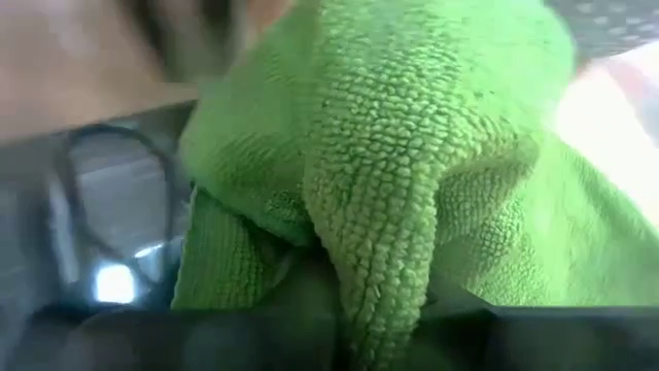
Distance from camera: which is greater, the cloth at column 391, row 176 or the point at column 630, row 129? The point at column 630, row 129.
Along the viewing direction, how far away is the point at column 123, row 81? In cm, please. Around 11.9 centimetres.
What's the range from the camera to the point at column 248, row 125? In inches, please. Around 3.4 inches.
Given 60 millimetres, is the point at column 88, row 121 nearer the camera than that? Nope.
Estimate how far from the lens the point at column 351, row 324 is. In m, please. Around 0.065 metres.
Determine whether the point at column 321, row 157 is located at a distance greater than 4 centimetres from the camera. Yep.
